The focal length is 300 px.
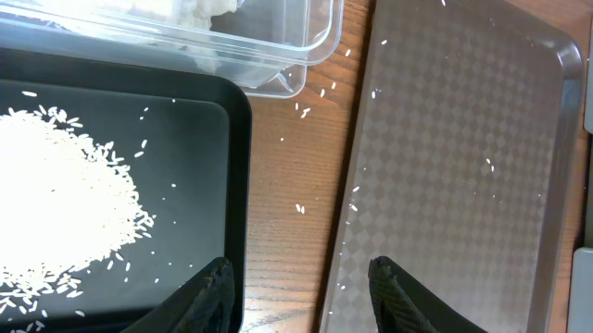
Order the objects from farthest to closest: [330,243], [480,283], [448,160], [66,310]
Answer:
1. [480,283]
2. [448,160]
3. [330,243]
4. [66,310]

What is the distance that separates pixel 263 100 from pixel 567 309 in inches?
18.57

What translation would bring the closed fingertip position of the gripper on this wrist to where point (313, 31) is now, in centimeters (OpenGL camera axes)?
(0.9, 10.4, -6.0)

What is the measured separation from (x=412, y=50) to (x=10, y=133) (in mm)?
324

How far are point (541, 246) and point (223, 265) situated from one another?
0.430 metres

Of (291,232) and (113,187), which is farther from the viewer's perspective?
(291,232)

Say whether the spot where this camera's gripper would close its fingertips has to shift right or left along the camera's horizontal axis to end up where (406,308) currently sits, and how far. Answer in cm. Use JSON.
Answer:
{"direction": "right", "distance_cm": 2.5}

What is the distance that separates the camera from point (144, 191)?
215 mm

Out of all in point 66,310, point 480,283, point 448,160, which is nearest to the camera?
point 66,310

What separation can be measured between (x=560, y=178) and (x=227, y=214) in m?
0.405

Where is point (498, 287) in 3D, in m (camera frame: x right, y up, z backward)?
(0.229, -0.139, -0.342)

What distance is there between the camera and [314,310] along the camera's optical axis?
268 millimetres

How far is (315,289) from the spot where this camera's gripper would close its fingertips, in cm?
19.0

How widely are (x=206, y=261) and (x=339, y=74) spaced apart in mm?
193

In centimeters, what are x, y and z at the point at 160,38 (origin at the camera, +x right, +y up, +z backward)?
(-6.4, 5.9, -13.8)

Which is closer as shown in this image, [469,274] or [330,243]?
[330,243]

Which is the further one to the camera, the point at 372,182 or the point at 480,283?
the point at 480,283

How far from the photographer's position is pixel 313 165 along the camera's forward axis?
0.863 feet

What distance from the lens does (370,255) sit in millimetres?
282

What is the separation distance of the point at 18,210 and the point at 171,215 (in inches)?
3.60

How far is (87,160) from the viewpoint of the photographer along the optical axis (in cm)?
20.2

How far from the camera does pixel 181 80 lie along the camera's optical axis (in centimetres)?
20.0

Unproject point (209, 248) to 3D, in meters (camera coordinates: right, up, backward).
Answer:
(-0.069, -0.064, -0.233)

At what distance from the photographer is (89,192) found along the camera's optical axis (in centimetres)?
20.3

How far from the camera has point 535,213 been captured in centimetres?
36.1

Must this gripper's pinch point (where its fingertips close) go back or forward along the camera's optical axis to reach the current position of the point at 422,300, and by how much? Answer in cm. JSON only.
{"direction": "back", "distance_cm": 3.1}

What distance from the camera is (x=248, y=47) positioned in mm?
140
